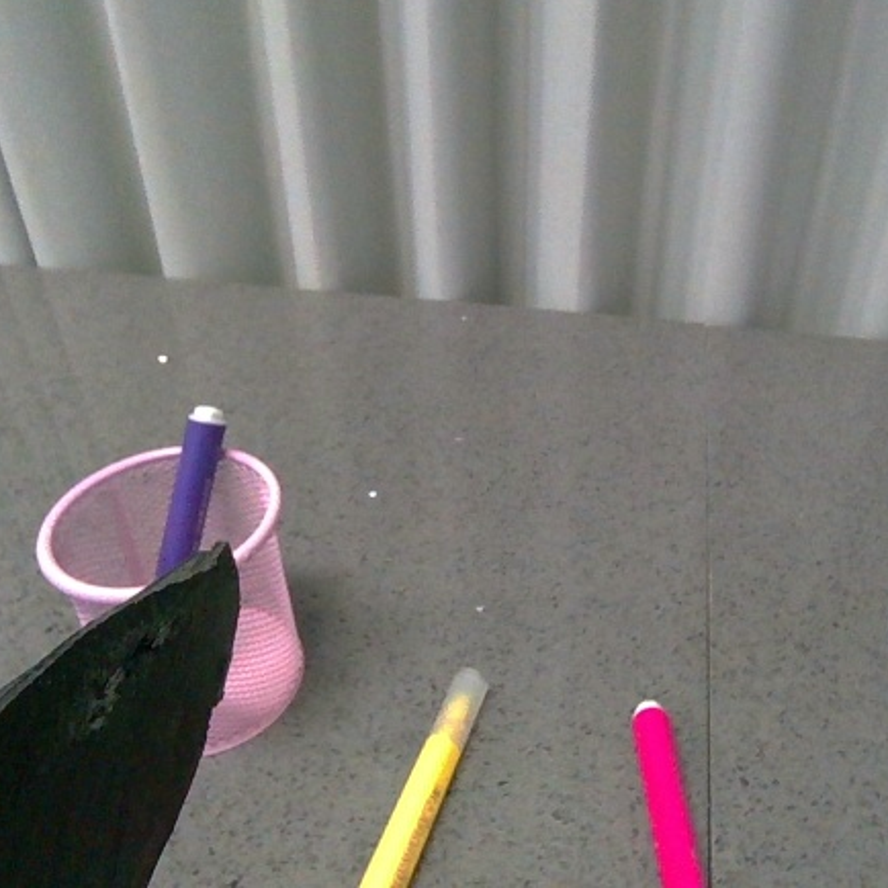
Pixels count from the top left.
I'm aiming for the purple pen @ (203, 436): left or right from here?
My answer: left.

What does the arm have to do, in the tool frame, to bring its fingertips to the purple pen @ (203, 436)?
Go 12.4 cm left, 9.9 cm down and 19.2 cm forward.

